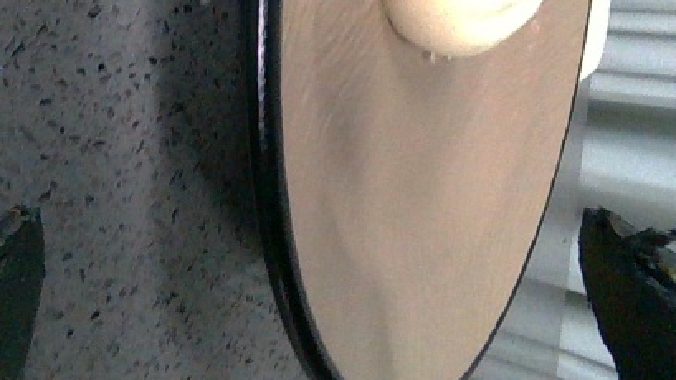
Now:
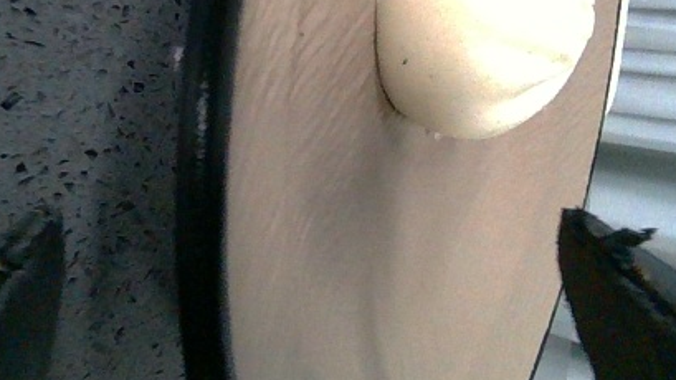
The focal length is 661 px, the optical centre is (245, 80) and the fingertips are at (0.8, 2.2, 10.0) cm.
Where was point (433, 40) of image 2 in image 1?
out of view
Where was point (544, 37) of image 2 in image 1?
out of view
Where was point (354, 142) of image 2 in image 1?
[362, 59]
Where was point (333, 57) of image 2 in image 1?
out of view
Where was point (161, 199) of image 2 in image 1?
[205, 104]
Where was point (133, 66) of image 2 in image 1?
out of view
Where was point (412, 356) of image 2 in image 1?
[415, 247]
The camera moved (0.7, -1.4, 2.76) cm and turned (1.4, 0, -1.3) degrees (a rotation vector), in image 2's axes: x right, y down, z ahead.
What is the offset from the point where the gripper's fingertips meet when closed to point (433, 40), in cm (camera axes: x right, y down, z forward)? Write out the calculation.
Same point in image 1: out of view, so can't triangulate
Depth ≈ 12.9 cm
Right of the camera = (x − centre x) × depth / focal length = (433 − 245) × 12.9 / 661 = 3.7 cm
Down from the camera = (y − centre y) × depth / focal length = (40 − 80) × 12.9 / 661 = -0.8 cm
From the fingertips = (right, down, depth) − fingertips = (3.7, -0.8, 12.9) − (0.8, 2.2, 10.0) = (2.9, -3.0, 2.9) cm
Between the fingers? no
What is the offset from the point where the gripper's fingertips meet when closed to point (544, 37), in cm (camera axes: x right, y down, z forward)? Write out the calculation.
Same point in image 1: out of view, so can't triangulate
Depth ≈ 12.7 cm
Right of the camera = (x − centre x) × depth / focal length = (544 − 245) × 12.7 / 661 = 5.7 cm
Down from the camera = (y − centre y) × depth / focal length = (37 − 80) × 12.7 / 661 = -0.8 cm
From the fingertips = (right, down, depth) − fingertips = (5.7, -0.8, 12.7) − (0.8, 2.2, 10.0) = (4.9, -3.0, 2.7) cm
Between the fingers? no
